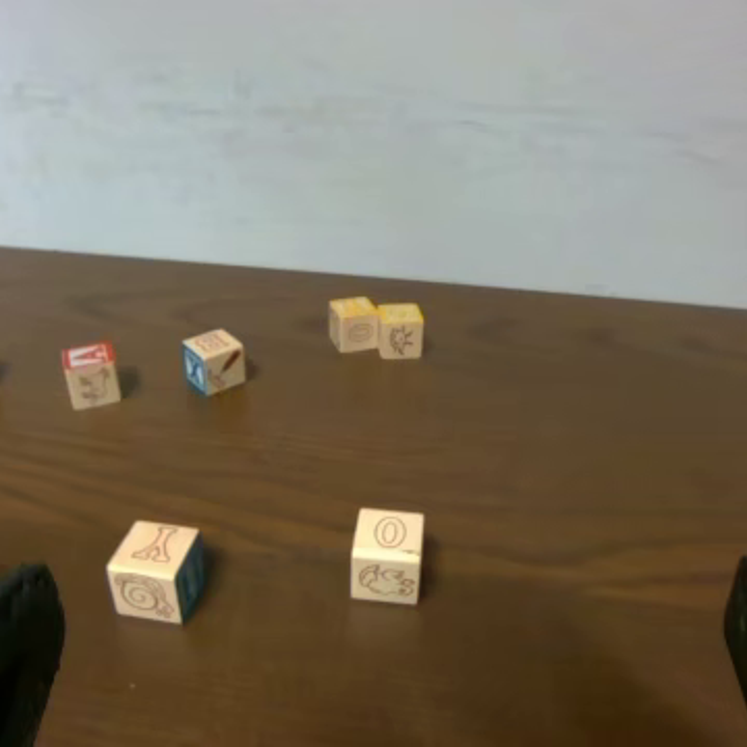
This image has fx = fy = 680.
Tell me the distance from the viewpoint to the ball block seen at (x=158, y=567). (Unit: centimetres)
27.7 centimetres
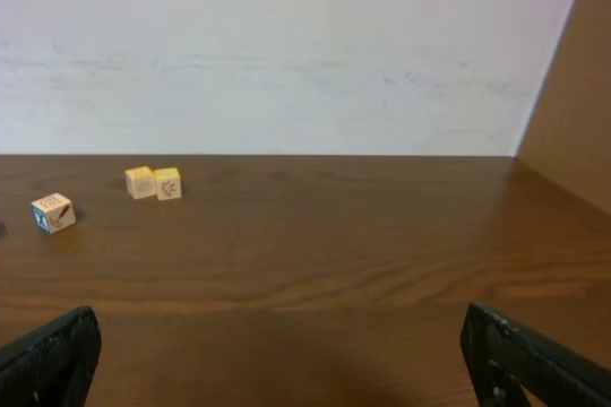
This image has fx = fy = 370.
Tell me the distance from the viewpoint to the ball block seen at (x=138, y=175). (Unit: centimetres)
46.0 centimetres
